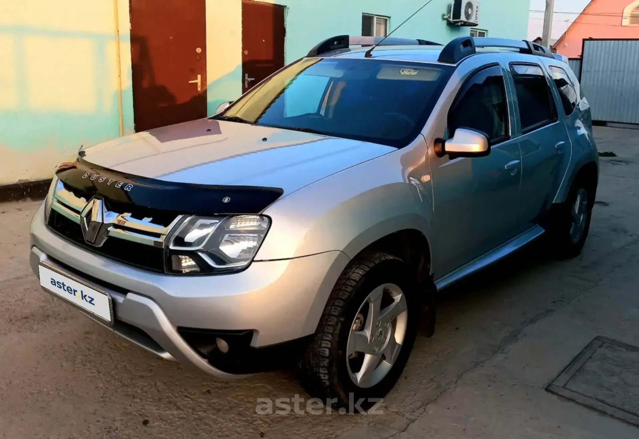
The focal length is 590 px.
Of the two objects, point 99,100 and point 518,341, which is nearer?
point 518,341

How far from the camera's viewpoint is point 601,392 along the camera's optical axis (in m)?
3.04

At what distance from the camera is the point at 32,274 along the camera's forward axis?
14.3 ft

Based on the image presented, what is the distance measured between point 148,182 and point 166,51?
5938mm

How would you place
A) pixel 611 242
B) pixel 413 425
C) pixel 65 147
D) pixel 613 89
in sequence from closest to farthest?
pixel 413 425
pixel 611 242
pixel 65 147
pixel 613 89

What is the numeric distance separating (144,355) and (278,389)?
0.82 meters

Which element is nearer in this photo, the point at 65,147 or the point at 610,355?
the point at 610,355

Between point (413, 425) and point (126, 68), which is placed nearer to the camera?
point (413, 425)

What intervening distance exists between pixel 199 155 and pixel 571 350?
96.2 inches

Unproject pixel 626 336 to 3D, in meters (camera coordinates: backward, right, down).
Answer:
(-3.70, 1.94, 0.74)

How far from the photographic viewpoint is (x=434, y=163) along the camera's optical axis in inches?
121

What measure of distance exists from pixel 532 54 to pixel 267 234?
3.12m

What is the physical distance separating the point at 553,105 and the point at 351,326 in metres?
2.83

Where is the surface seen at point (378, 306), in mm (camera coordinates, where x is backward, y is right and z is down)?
(-2746, 277, 406)

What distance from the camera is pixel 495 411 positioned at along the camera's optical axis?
9.36 feet

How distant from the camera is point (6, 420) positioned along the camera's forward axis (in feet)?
8.78

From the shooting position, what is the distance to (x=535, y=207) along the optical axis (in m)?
4.21

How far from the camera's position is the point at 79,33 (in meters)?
6.88

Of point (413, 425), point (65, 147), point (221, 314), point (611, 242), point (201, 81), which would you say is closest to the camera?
point (221, 314)

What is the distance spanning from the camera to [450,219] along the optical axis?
3205 millimetres

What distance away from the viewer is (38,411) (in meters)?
2.75

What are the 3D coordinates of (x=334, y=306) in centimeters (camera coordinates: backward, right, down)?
(-248, 6, 37)

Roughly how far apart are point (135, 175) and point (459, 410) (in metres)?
1.89
